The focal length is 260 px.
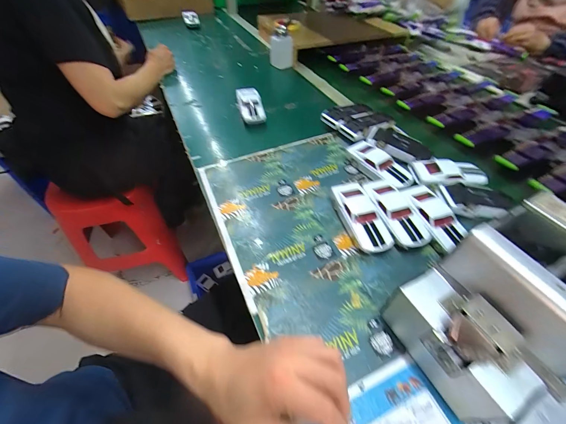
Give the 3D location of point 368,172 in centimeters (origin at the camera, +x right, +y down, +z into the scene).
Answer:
(16.0, -7.4, 49.0)

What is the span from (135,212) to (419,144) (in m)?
0.805

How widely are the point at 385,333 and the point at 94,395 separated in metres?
0.394

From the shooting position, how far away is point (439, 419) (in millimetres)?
265

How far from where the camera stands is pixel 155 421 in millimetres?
378

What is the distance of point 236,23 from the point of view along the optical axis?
4.094 feet

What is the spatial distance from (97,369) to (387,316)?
0.453 meters

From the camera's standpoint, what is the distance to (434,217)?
0.391m

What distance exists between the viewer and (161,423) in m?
0.382

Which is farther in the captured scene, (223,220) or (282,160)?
(282,160)

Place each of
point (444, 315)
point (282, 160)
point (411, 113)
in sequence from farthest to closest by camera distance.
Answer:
point (411, 113) > point (282, 160) > point (444, 315)

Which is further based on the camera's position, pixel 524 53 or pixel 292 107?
pixel 524 53

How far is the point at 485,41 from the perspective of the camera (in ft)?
2.877

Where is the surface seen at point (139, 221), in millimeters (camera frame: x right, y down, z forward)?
(-471, 30, 857)

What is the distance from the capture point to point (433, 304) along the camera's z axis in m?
0.262

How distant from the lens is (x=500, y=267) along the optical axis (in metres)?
0.230

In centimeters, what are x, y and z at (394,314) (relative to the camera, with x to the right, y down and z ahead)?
(13.9, 12.8, 32.5)

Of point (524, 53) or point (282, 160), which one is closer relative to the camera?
point (282, 160)

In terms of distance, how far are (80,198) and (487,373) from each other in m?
0.979

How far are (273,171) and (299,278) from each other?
23.0 centimetres

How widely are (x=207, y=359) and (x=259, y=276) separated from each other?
0.131 m

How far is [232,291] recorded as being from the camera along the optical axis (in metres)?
1.130

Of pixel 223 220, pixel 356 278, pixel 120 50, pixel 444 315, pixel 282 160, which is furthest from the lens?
pixel 120 50
